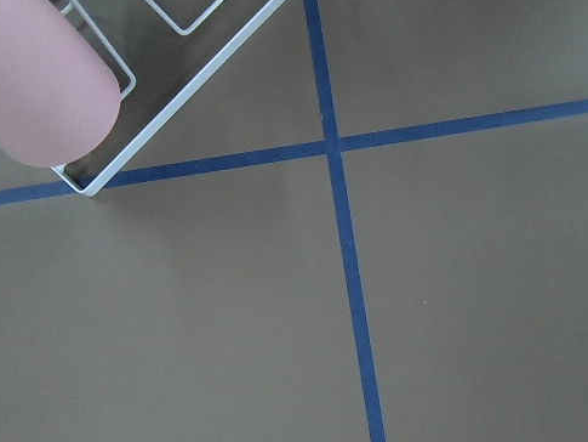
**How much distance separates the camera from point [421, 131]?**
about 38.5 cm

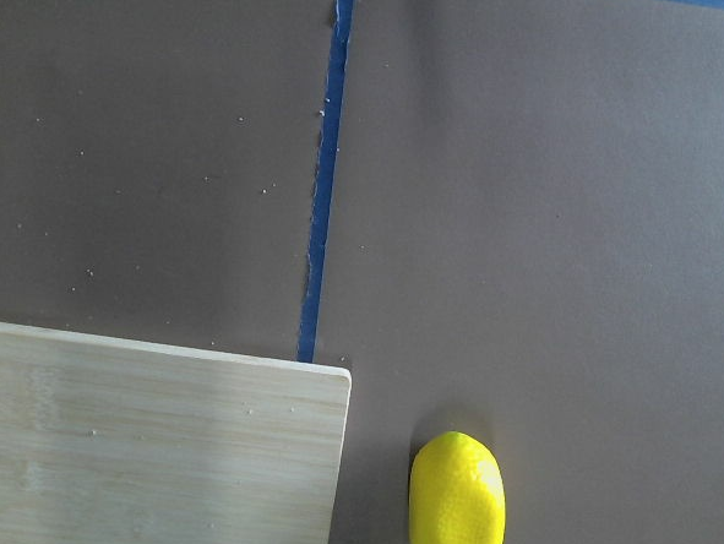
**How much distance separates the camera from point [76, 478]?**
about 33.2 cm

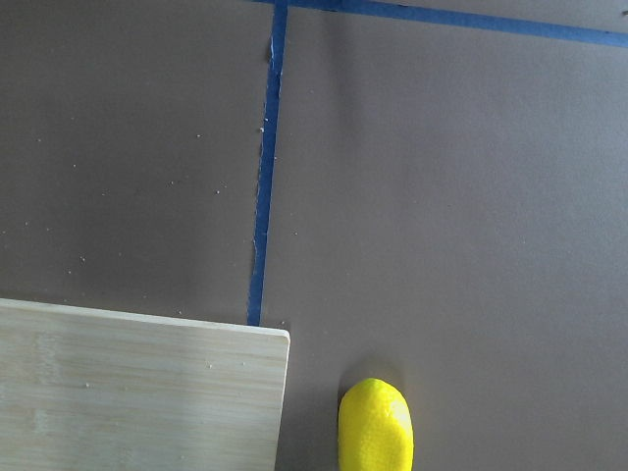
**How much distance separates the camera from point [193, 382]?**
about 33.6 cm

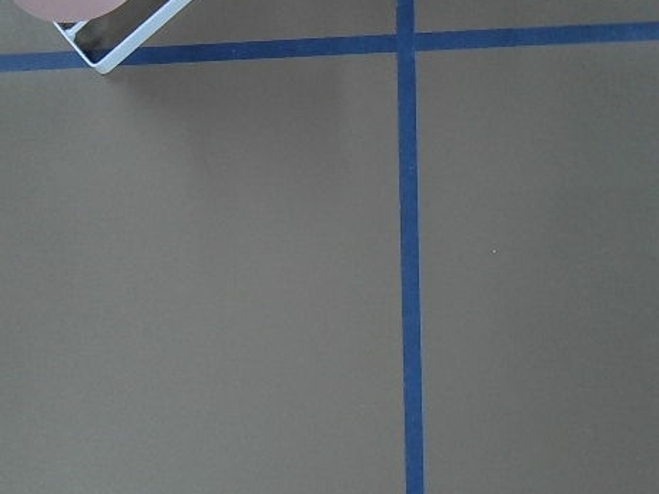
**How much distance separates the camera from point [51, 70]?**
about 37.4 cm

